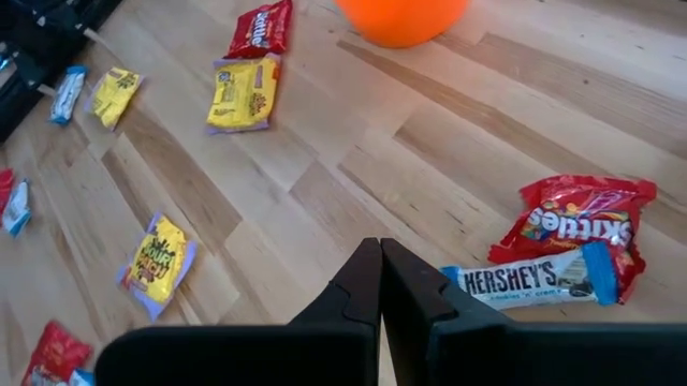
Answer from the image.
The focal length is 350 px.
* **nearer of the point at <663, 123> and the point at <359, 295>:** the point at <359, 295>
* **the point at <359, 295> distance from the red packet at <578, 220>:** 185 mm
* **the blue-and-white bar at <529, 282> depth estimate:** 200 mm
* **depth difference (the red packet at <578, 220> farther than the point at <542, 358>):** 165 mm
* **sensor-to-point at <346, 234> distance:** 270 mm
* **camera proximity the point at <558, 269> vs the point at <380, 80>:** the point at <558, 269>
* **the point at <346, 234> / the point at <663, 123> distance:** 217 mm
* **the point at <501, 77> distance to camera:** 260 mm
